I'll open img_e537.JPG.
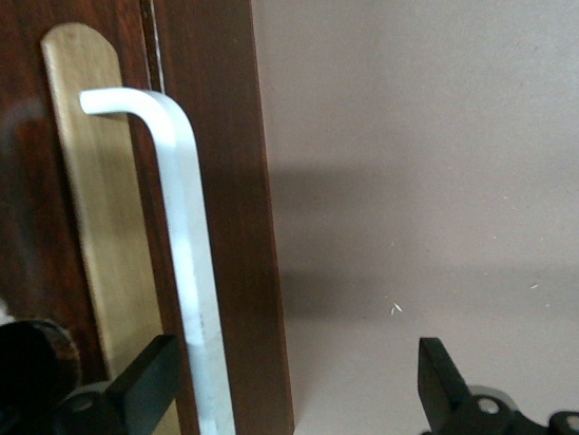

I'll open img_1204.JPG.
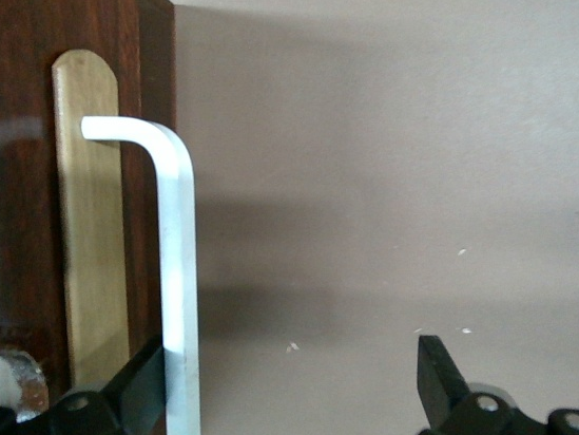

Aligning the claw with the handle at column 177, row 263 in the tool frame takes 3.6 centimetres to the left and 4.7 centimetres up.
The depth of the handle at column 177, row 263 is 12.8 centimetres.
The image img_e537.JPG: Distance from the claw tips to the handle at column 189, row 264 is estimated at 6.3 centimetres.
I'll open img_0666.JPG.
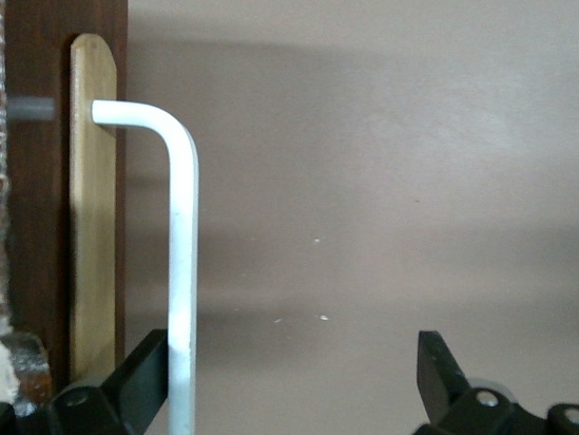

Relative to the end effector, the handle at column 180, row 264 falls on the left.
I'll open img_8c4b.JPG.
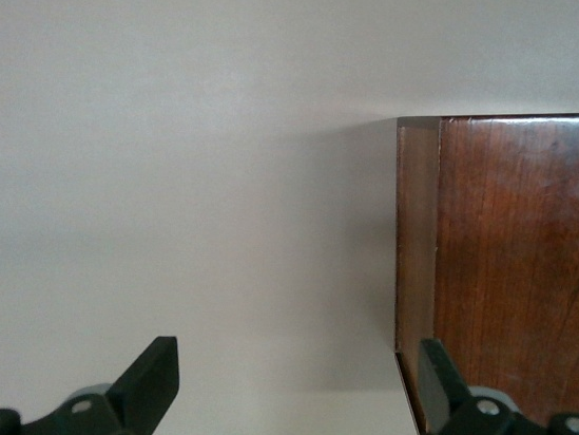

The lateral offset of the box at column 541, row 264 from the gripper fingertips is 20.3 centimetres to the right.
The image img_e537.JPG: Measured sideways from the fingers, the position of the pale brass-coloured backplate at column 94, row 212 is 6.3 centimetres to the left.
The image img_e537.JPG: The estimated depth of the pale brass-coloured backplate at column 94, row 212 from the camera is 13.1 centimetres.
